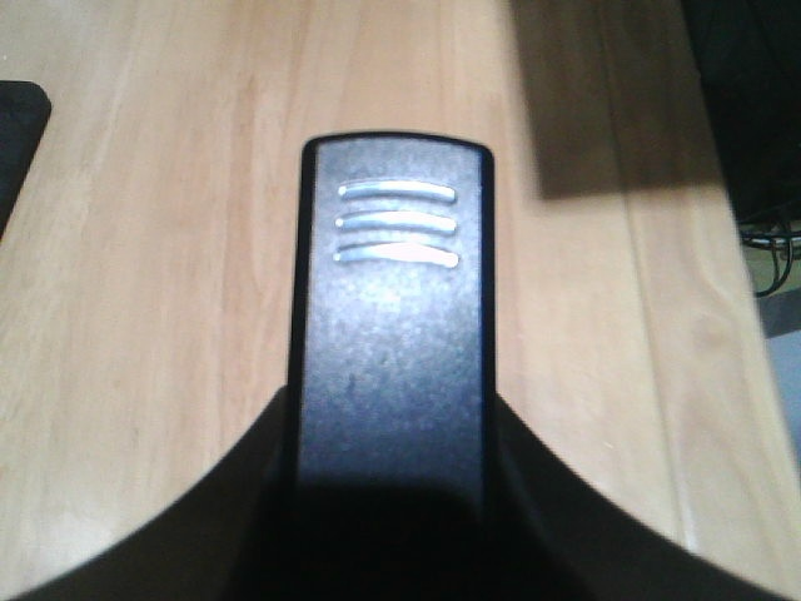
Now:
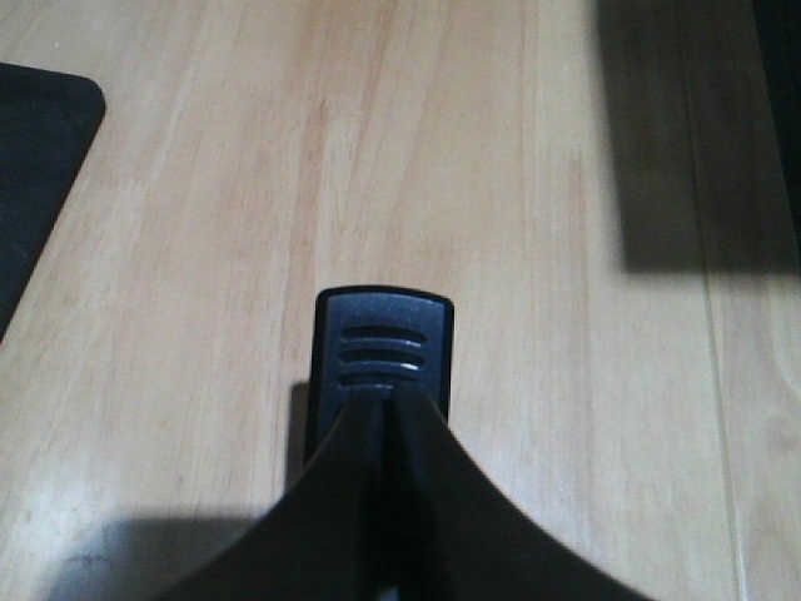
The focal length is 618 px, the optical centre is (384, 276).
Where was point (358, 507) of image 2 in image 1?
on the gripper
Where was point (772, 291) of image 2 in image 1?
[693, 202]
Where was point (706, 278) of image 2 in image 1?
[626, 198]
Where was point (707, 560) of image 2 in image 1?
[639, 456]
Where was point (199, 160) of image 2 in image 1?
[139, 144]
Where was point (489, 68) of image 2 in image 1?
[409, 28]
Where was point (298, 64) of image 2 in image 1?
[227, 46]
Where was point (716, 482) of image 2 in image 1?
[644, 384]
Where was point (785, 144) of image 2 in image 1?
[701, 64]
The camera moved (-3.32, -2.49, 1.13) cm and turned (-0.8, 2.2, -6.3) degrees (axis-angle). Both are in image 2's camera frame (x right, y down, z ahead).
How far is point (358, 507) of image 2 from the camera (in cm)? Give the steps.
Same point in image 1: it moves with the camera, so can't triangulate
Depth ~ 7.6 cm
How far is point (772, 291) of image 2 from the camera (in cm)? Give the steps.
Same point in image 1: (693, 202)
Lens distortion: small
Without the rotation = (693, 202) rotated by (0.8, -2.2, 6.3) degrees = (671, 227)
Disparity in x = 671 - 772 = -101 px
Pixels from centre = 671 - 384 = 287 px
Depth = (focal length * move right - pixels from centre * move ahead) / disparity = (618 * (-3.32) - 287 * 1.13) / (-101) = (-2051.76 - 324.31) / (-101) = -2376.07 / (-101) = 23.5 cm
